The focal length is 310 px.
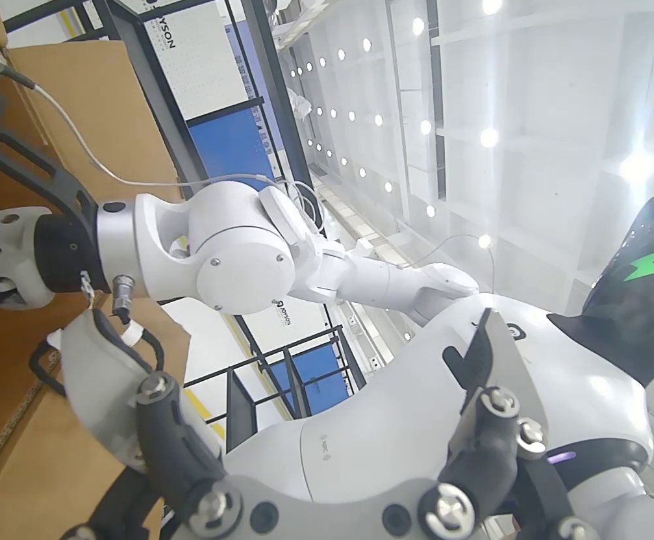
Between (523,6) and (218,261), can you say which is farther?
(523,6)

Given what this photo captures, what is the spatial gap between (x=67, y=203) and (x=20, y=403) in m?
0.128

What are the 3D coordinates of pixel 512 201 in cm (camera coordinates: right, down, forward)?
(257.4, -95.7, 430.7)

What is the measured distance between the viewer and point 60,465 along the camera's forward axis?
171 mm

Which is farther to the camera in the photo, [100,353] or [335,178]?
[335,178]

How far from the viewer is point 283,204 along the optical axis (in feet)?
0.796

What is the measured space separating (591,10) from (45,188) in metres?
4.232

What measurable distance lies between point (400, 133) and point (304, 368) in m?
4.406

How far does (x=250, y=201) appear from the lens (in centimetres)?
24.4

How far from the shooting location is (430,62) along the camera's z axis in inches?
188.43

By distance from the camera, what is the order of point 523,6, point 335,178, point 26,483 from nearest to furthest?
point 26,483 → point 523,6 → point 335,178

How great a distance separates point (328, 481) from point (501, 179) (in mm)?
4793

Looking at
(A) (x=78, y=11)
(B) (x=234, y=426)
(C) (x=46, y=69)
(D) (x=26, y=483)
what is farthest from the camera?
(A) (x=78, y=11)

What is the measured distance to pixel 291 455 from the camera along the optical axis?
443 mm

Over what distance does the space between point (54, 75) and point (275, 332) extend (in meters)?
3.520

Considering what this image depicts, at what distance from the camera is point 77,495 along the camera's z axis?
17.1 centimetres

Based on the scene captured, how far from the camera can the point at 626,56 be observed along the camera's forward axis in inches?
103.39

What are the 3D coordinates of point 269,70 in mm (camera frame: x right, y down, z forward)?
(-148, -516, 839)

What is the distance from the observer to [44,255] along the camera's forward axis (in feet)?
0.616

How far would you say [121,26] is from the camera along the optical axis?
757 mm

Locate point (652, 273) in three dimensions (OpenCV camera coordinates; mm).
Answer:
(427, 2, 378)

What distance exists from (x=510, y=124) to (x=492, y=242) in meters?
1.565
